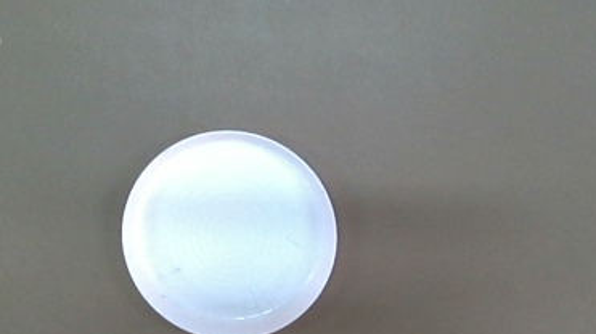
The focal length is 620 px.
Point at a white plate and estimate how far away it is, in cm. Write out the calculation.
Pixel: (230, 233)
Edge pixels: (153, 159), (304, 310)
Apparent size = √((304 − 153)² + (310 − 159)²) = 214 px
Real size ≈ 18.5 cm
Depth = focal length × real size / apparent size = 620 × 18.5 / 214 = 53.6 cm
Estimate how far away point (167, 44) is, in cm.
51.7
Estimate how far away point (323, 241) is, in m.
0.543
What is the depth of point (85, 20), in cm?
51.2
